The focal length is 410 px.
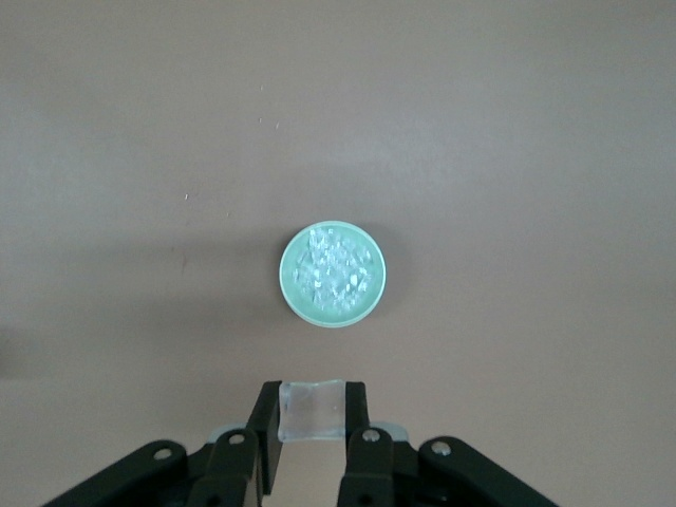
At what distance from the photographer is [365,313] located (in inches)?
20.46

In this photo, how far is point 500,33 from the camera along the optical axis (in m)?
0.522

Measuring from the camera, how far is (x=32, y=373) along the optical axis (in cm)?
58.5

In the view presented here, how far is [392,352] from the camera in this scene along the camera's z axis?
0.582 meters

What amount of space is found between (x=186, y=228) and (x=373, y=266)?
0.851 ft

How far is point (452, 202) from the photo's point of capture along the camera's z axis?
553mm

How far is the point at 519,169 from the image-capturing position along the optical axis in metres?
0.547

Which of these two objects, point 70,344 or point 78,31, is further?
point 70,344

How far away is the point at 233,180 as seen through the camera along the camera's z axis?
549 millimetres

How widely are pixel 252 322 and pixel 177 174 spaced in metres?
0.226

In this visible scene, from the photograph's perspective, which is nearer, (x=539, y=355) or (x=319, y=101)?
(x=319, y=101)

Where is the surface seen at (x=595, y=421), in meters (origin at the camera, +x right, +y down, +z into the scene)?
(0.377, 0.247, 0.598)

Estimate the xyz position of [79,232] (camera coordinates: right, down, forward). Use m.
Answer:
(-0.358, -0.031, 0.557)

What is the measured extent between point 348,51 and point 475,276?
345 mm

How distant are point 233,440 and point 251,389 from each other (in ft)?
1.655

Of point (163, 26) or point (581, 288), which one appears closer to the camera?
point (163, 26)

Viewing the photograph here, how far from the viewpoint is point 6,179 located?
547 mm

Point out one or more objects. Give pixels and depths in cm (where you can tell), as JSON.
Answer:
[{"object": "ice", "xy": [333, 269], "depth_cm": 54.0}, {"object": "small clear whitish chunk", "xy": [310, 411]}]
